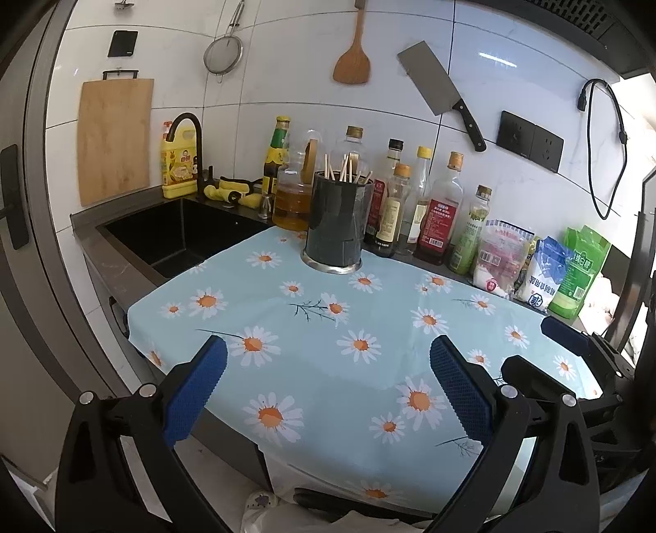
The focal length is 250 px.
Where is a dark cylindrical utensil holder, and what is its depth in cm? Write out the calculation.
Location: (340, 204)
Edge pixels: (309, 219), (365, 228)
Size in the image = √((365 - 309)² + (228 - 219)²) = 57 px
Real size ≈ 9.9 cm
Depth = focal length · real size / size in the image = 250 · 9.9 / 57 = 43.4 cm
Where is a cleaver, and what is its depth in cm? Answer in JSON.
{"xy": [424, 69], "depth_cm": 41.1}
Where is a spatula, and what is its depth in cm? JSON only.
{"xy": [354, 67], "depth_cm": 47.6}
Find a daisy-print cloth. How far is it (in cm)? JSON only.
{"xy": [329, 382], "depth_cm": 25.4}
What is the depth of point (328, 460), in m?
0.176
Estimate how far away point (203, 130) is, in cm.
75.8
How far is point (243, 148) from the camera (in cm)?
71.8
